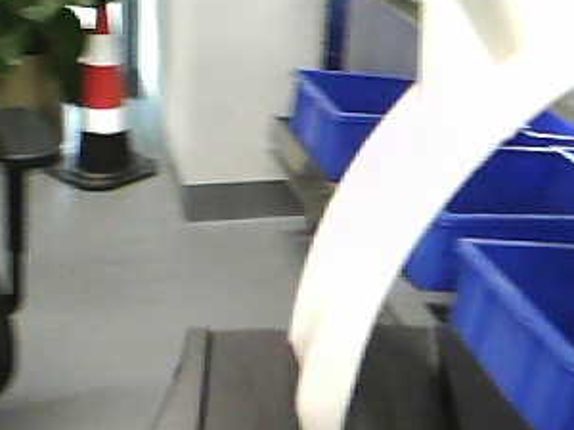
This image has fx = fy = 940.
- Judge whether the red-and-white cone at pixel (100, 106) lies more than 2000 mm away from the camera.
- Yes
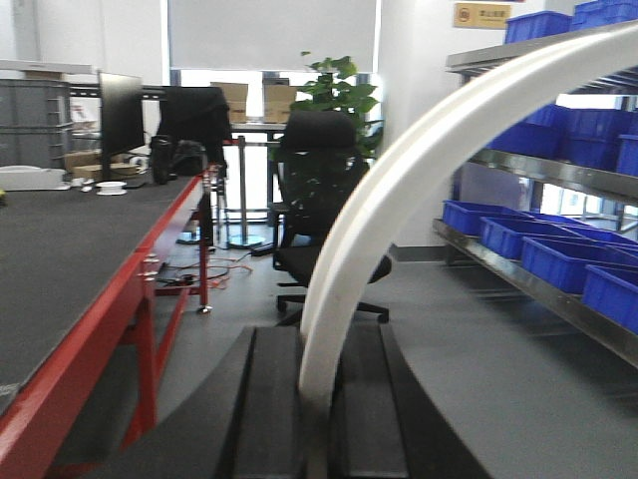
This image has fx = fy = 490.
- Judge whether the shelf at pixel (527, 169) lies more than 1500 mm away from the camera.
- Yes
